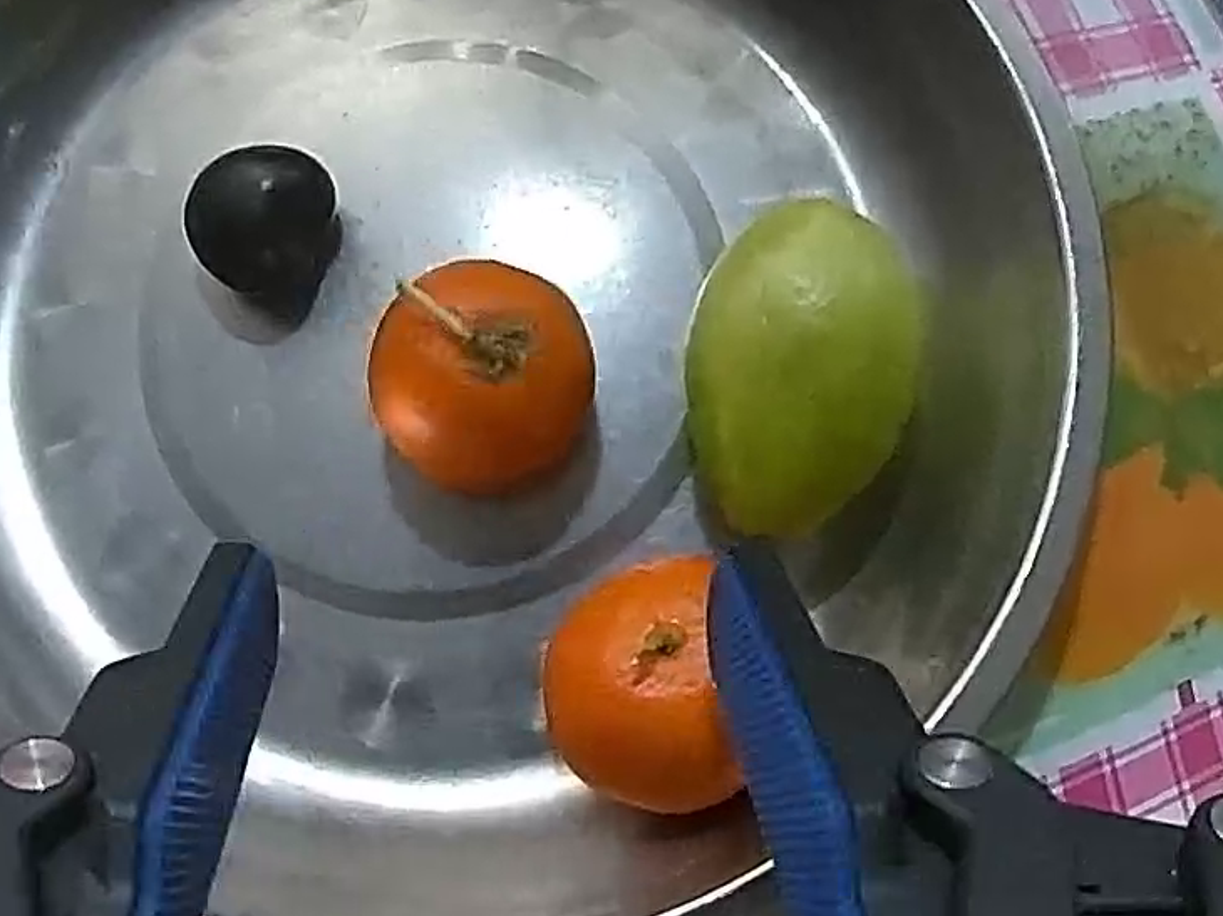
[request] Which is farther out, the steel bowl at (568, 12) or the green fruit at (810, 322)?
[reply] The steel bowl.
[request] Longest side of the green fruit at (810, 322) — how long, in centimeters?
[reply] 5.2cm.
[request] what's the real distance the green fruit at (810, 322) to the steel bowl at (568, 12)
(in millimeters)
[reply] 93mm.
